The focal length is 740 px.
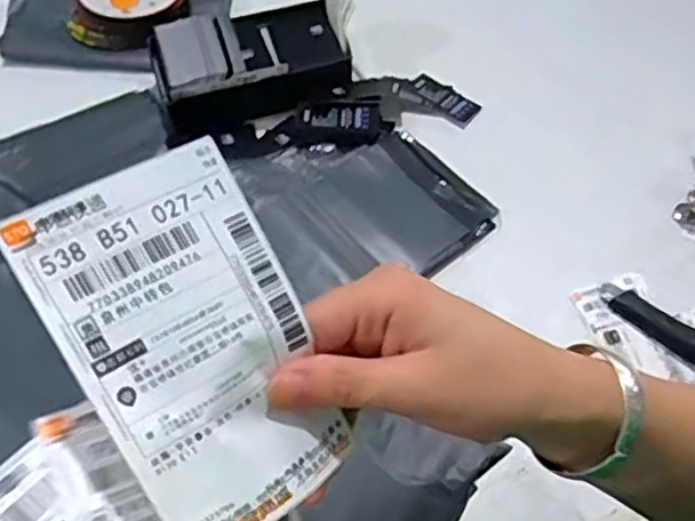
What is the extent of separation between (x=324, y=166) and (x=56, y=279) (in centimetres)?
60.0

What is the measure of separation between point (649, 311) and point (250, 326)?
57.6 cm

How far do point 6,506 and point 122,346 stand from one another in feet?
0.23

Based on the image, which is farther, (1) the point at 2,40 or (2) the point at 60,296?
(1) the point at 2,40

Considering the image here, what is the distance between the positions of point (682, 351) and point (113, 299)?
24.37 inches

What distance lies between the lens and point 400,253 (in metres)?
0.77

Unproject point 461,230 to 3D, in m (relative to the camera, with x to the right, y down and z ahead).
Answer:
(0.121, -0.031, 0.782)

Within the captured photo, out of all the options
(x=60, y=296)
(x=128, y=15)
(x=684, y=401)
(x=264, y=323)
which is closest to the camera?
(x=60, y=296)

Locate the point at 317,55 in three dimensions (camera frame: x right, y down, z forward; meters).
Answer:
(-0.034, -0.233, 0.865)

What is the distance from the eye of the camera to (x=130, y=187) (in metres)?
0.25

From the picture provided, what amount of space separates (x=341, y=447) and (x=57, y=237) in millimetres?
124

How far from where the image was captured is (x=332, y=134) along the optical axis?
0.83 meters

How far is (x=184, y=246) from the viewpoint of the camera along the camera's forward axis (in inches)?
9.82

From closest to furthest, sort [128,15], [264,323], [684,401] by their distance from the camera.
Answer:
[264,323] → [684,401] → [128,15]

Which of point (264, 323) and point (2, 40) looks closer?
point (264, 323)

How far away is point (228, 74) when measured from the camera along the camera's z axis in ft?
2.66

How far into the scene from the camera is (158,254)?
24.5cm

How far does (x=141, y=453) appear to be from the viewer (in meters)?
0.23

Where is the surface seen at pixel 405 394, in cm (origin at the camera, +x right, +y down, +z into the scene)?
(2.1, 4.8, 25.8)

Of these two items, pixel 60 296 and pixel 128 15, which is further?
pixel 128 15

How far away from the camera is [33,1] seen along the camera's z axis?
96.6cm

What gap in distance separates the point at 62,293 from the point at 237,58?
2.086ft

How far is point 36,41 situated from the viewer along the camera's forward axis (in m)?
0.93
